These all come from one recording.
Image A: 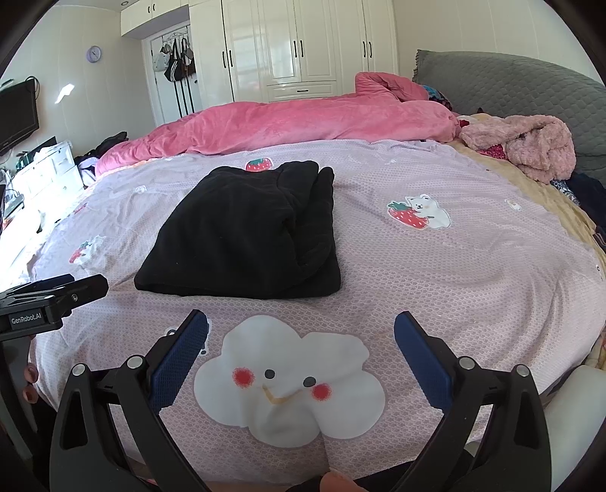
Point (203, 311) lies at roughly 0.19m from the camera.
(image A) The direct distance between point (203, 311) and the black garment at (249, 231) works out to 0.08m.
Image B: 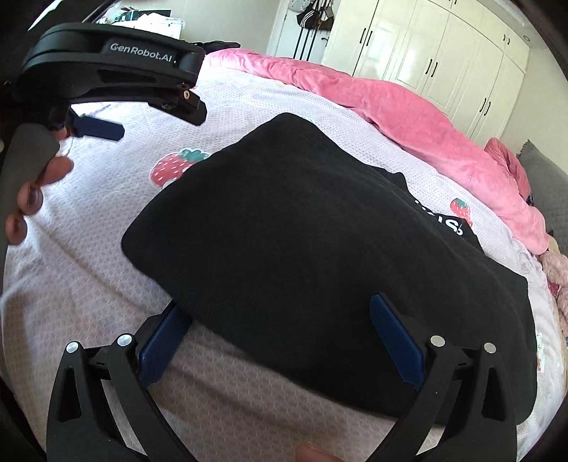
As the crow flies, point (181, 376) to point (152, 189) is 0.14m.
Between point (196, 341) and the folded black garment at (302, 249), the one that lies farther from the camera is the folded black garment at (302, 249).
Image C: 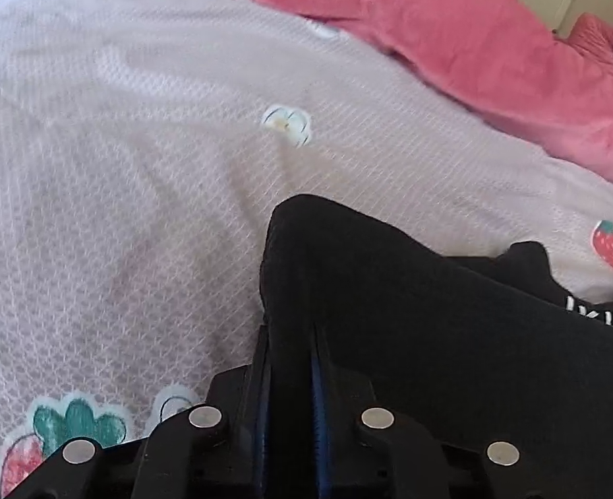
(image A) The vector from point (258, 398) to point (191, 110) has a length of 3.72m.
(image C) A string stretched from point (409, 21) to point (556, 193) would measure 0.25m.
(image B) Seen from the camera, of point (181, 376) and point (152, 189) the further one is point (152, 189).
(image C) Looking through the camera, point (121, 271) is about 0.15m away.
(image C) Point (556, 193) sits 0.33m from the camera.
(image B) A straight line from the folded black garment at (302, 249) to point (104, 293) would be 0.12m long.
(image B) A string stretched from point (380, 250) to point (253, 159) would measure 0.11m.
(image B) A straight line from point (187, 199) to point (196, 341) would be 0.08m long.
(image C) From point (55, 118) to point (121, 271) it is 0.11m.
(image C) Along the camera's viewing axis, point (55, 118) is 0.18m out.
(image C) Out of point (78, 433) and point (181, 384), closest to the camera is point (78, 433).
